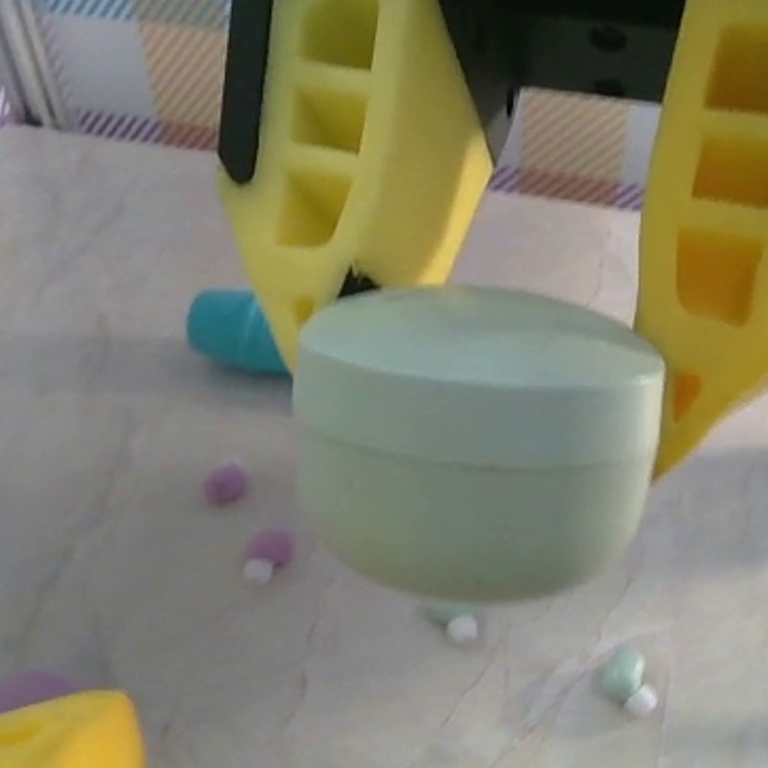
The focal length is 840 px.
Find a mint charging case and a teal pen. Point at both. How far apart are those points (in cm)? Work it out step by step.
Mint charging case: at (478, 444), depth: about 7.3 cm
Teal pen: at (230, 332), depth: about 45.8 cm
Difference across the image: about 14.5 cm
Depth difference = 45.8 - 7.3 = 38.5 cm
Straight-line distance = sqrt(difference across the image^2 + depth difference^2) = sqrt(14.5^2 + 38.5^2) = 41.1 cm
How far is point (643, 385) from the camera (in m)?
0.078
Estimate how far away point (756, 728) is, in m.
0.329
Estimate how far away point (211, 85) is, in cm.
75.6
